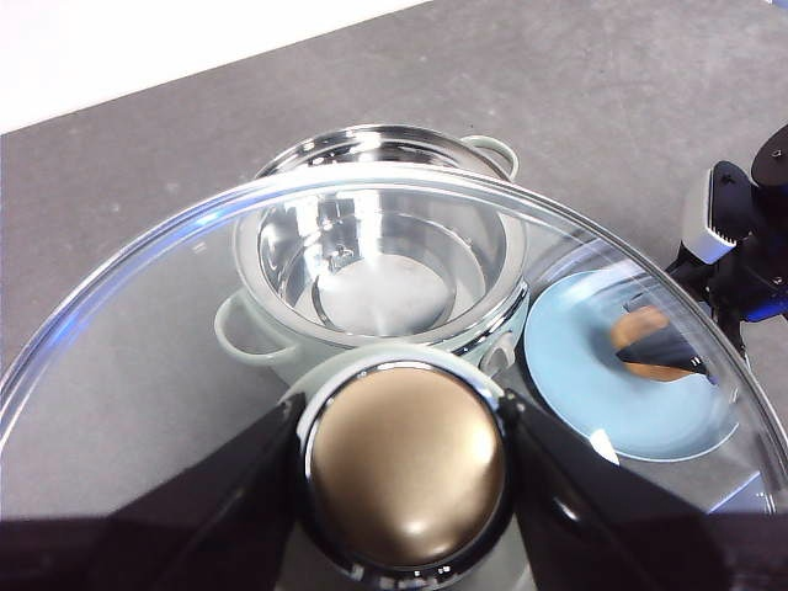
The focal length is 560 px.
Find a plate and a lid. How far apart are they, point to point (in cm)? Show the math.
Plate: pixel (653, 421), depth ≈ 48.8 cm
Lid: pixel (127, 390), depth ≈ 51.2 cm
Difference in the image plane ≈ 46.9 cm
Depth difference = 51.2 - 48.8 = 2.4 cm
Total distance = √(difference in the image plane² + depth difference²) = √(46.9² + 2.4²) = 47.0 cm
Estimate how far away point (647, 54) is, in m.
0.82
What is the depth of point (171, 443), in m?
0.48
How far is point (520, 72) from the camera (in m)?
0.80
